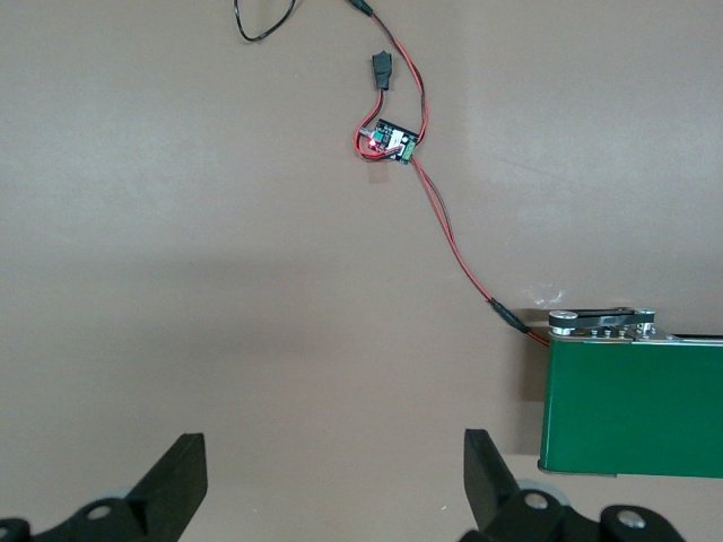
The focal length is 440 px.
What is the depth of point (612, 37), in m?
0.468
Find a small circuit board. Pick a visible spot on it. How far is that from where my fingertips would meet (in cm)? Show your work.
Where the fingertips would meet: at (337, 441), depth: about 16.4 cm
Small circuit board: at (390, 136), depth: about 48.6 cm
Forward = object depth - fingertip depth = 48.6 - 16.4 = 32.2 cm
Right of the fingertips: about 3.8 cm
Down from the fingertips: about -21.8 cm
Distance = sqrt(forward^2 + right^2 + down^2) = sqrt(32.2^2 + 3.8^2 + (-21.8)^2) = 39.1 cm
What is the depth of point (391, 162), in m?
0.501
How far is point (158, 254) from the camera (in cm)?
53.3
